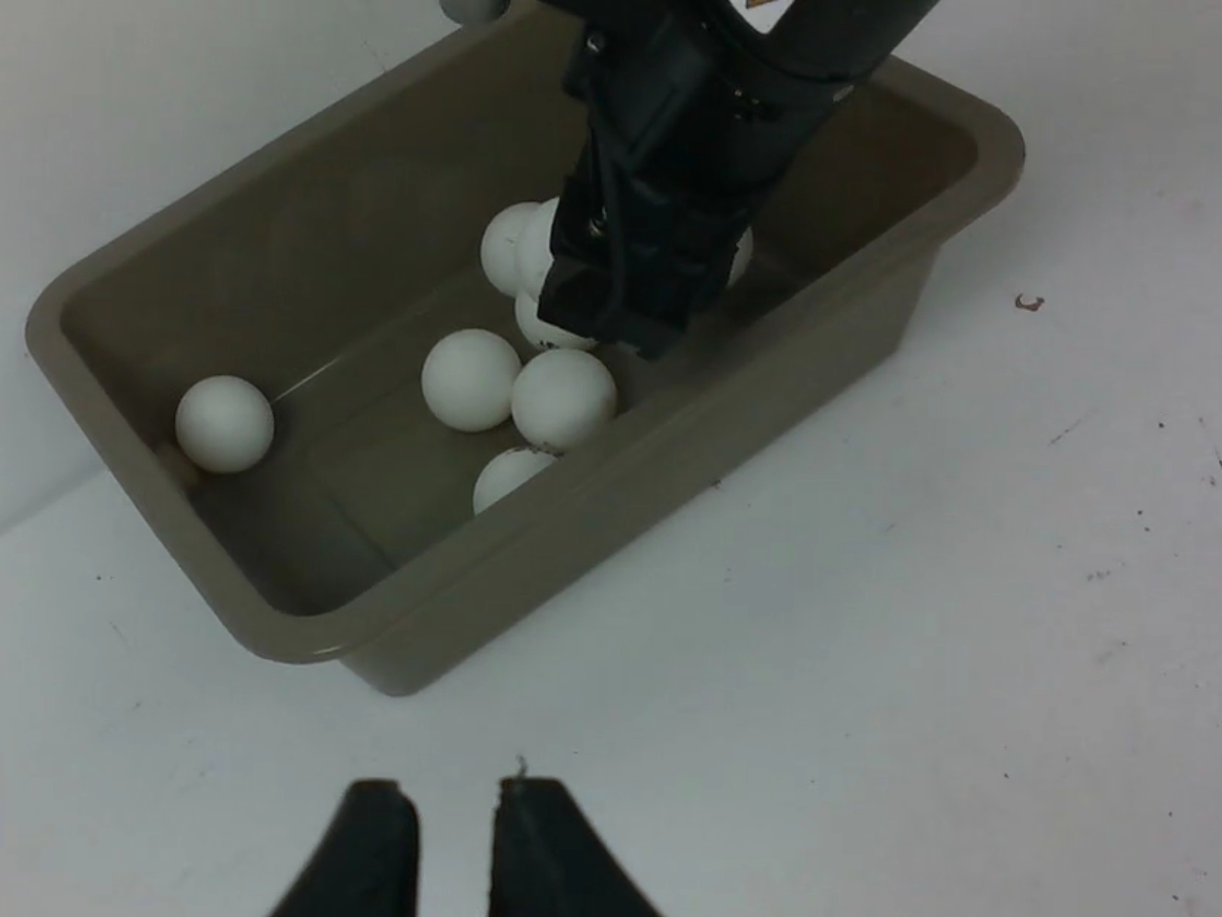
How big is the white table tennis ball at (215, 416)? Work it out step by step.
Physical size: about 3.9 cm
Opposite edges: (189, 390), (259, 460)
Size in pixels = sqrt((259 - 189)^2 + (460 - 390)^2) = 99 px
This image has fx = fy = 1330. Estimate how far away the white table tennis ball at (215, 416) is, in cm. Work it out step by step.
Depth = focal length * physical size / size in pixels = 1330 * 3.9 / 99 = 52.4 cm
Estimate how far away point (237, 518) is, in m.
0.539
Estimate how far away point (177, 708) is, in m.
0.489
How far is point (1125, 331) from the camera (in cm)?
48.7
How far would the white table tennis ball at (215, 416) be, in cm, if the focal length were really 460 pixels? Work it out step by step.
Depth = focal length * physical size / size in pixels = 460 * 3.9 / 99 = 18.1 cm
